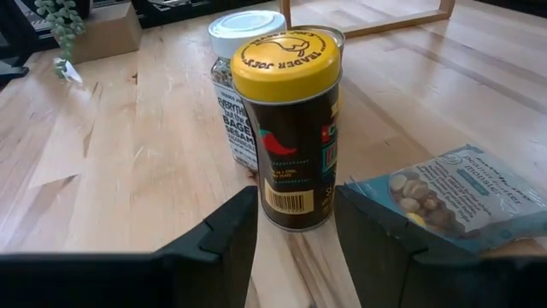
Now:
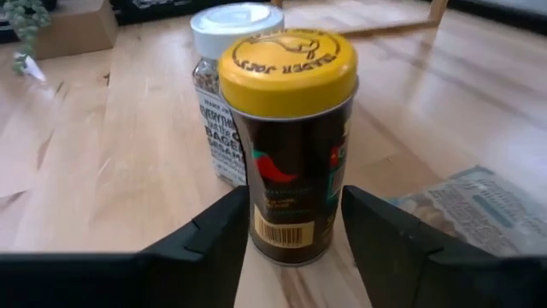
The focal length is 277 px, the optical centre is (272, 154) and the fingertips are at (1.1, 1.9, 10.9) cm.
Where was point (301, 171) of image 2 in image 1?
[299, 146]
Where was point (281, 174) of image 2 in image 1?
[283, 148]
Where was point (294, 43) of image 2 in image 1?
[289, 43]
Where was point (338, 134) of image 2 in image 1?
[327, 115]
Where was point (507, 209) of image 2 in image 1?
[486, 180]
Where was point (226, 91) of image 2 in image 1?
[237, 84]
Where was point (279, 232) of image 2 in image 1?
[284, 199]
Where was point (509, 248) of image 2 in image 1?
[483, 212]
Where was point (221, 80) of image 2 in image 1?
[233, 75]
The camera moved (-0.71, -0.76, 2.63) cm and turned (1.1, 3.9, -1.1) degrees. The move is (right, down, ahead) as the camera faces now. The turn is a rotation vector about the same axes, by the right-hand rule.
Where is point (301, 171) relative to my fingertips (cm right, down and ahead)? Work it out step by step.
In image 1: (299, 146)
Lens distortion: small
Corrected for the turn = (299, 146) rotated by (-1.1, -3.9, 1.1) degrees = (280, 152)
Parallax in x = 280 - 301 = -21 px
Pixels from centre = 280 - 272 = 8 px
Depth = (focal length * move right - pixels from centre * move ahead) / parallax = (277 * (-0.71) - 8 * 2.63) / (-21) = (-196.67 - 21.04) / (-21) = -217.71 / (-21) = 10.4 cm
Right of the camera = (x - centre x) * depth / focal length = (301 - 272) * 10.4 / 277 = 1.1 cm
Down from the camera = (y - centre y) * depth / focal length = (171 - 154) * 10.4 / 277 = 0.6 cm
From the fingertips = (right, down, depth) - fingertips = (1.1, 0.6, 10.4) - (1.1, 1.9, 10.9) = (0.0, -1.3, -0.5) cm
Would the fingertips close on that exact spot? maybe
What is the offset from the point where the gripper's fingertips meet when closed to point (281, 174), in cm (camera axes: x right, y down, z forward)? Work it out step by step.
In image 1: (283, 148)
Lens distortion: small
Corrected for the turn = (283, 148) rotated by (-1.1, -3.9, 1.1) degrees = (264, 153)
Parallax in y = 153 - 174 = -21 px
Pixels from centre = 153 - 154 = -1 px
Depth = (focal length * move down - pixels from centre * move ahead) / parallax = (277 * (-0.76) - (-1) * 2.63) / (-21) = (-210.52 - (-2.63)) / (-21) = -207.89 / (-21) = 9.9 cm
Right of the camera = (x - centre x) * depth / focal length = (281 - 272) * 9.9 / 277 = 0.3 cm
Down from the camera = (y - centre y) * depth / focal length = (174 - 154) * 9.9 / 277 = 0.7 cm
From the fingertips = (right, down, depth) - fingertips = (0.3, 0.7, 9.9) - (1.1, 1.9, 10.9) = (-0.8, -1.2, -1.0) cm
Would the fingertips close on that exact spot? maybe
